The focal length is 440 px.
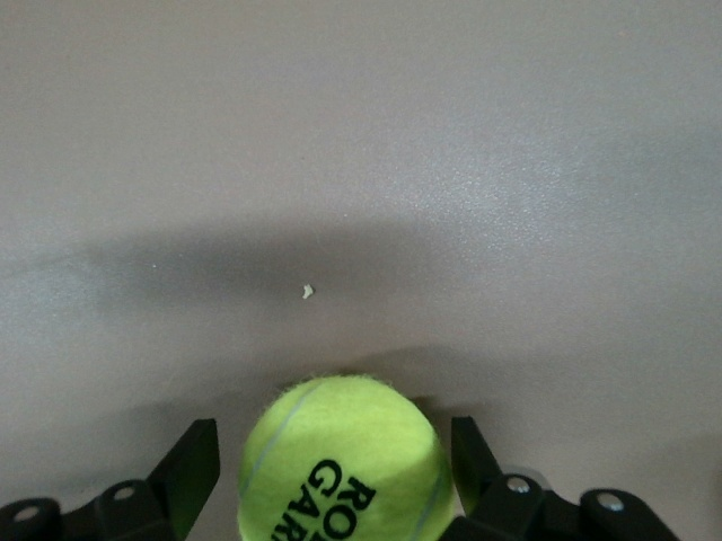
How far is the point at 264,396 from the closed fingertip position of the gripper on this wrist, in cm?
3.2

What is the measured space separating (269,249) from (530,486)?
4.60 inches

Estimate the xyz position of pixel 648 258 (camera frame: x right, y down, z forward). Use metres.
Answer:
(0.108, -0.005, 0.164)

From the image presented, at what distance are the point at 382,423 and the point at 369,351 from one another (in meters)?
0.043

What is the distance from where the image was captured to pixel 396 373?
6.71 inches

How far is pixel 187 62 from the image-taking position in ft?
0.540

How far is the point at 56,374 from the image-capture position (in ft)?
0.574

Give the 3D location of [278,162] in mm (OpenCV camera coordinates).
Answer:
(-33, -42, 166)

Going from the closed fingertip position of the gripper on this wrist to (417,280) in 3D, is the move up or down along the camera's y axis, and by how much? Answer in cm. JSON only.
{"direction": "up", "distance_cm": 5.7}

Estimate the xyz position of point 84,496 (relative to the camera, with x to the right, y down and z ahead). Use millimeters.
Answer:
(-115, 92, 178)

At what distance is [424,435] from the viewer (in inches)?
5.24

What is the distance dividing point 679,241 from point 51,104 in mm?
246

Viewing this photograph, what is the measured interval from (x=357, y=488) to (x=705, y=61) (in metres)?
0.190

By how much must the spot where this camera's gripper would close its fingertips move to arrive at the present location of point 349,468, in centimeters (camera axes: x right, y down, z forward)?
(0.7, -0.5, -4.3)

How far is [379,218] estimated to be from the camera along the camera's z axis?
16.6 cm

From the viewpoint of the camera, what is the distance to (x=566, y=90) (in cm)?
16.1

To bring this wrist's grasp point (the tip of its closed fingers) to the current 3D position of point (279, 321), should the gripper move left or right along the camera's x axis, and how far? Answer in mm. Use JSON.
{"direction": "left", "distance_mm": 22}

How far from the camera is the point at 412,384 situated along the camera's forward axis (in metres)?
0.170

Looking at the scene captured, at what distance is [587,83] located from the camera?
160 millimetres

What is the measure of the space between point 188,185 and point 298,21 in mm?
74

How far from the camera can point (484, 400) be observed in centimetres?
17.0

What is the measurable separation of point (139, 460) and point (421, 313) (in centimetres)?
12.9
